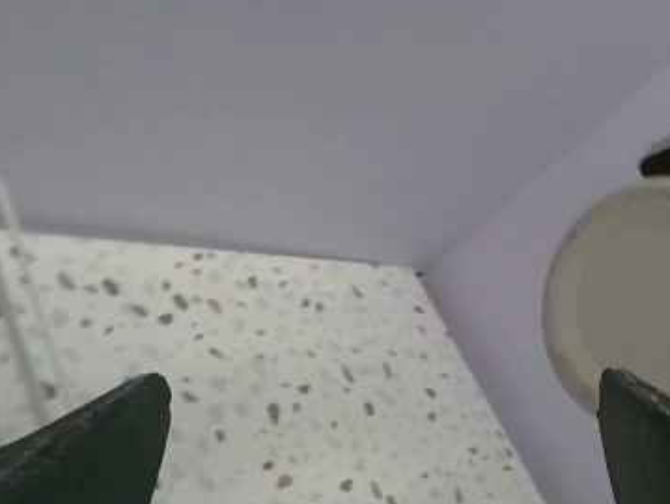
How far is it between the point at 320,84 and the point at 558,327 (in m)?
0.49

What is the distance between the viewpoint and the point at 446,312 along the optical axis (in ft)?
3.59

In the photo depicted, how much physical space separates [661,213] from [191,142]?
1.704ft

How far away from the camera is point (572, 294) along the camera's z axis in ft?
0.69

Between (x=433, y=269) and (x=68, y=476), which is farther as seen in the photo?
(x=433, y=269)

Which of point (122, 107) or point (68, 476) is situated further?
point (122, 107)

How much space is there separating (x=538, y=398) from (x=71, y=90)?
713 millimetres

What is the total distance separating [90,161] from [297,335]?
11.51 inches

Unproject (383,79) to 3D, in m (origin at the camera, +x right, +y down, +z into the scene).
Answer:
(0.048, -0.165, 0.698)

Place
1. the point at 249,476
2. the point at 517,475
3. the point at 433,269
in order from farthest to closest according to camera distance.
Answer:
the point at 433,269, the point at 517,475, the point at 249,476

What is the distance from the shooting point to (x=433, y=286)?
1.12 metres

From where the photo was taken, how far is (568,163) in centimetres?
98.8

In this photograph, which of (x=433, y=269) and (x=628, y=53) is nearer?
(x=628, y=53)

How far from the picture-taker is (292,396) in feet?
2.42

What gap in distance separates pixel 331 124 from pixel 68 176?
24.2cm

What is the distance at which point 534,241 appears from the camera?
39.91 inches

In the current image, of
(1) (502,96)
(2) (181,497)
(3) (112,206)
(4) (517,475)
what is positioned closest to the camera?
(2) (181,497)

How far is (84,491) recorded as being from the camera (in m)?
0.12

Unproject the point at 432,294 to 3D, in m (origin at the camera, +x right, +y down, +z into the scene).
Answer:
(0.151, 0.065, 1.117)

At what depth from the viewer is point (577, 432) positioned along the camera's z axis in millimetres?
940

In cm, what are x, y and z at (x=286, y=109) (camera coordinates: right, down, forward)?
(-4.2, -13.0, 67.4)

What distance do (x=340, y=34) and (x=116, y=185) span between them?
236 mm

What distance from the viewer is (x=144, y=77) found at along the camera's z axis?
1.887 feet
